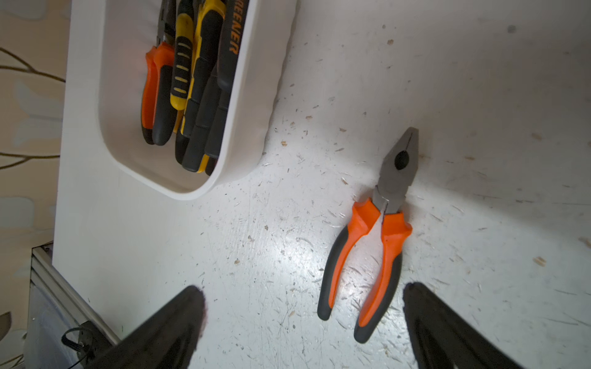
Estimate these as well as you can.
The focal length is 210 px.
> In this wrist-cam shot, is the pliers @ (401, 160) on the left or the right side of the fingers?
Right, I think.
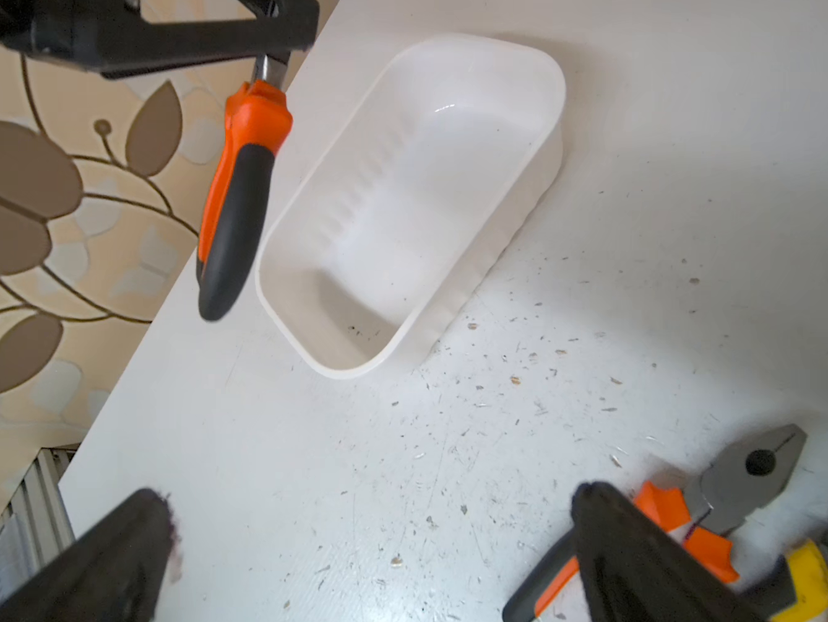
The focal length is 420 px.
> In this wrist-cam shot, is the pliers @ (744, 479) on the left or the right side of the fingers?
Right, I think.
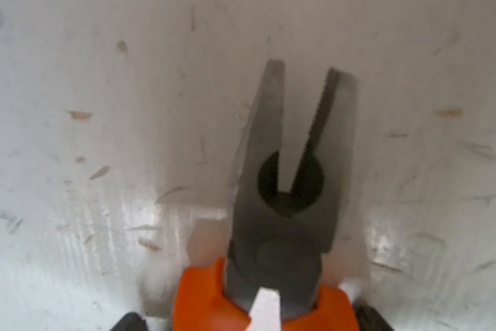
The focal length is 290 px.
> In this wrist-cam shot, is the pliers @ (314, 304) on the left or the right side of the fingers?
Right, I think.
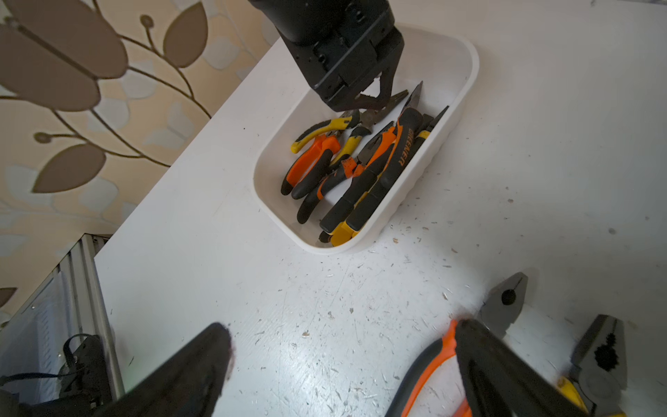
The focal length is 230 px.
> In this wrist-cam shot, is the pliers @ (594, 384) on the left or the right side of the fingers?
Right, I think.
